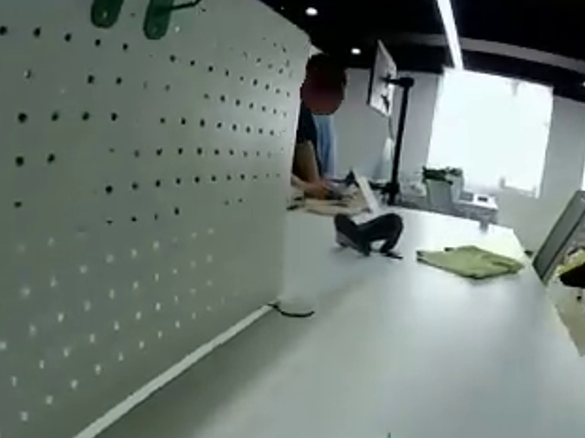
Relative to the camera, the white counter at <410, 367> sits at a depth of 39cm.
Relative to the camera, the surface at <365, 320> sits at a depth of 51cm.
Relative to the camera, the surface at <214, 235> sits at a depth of 40cm.
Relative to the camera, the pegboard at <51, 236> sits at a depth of 23cm.
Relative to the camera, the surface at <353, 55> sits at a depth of 572cm.
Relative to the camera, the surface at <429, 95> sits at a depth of 549cm.
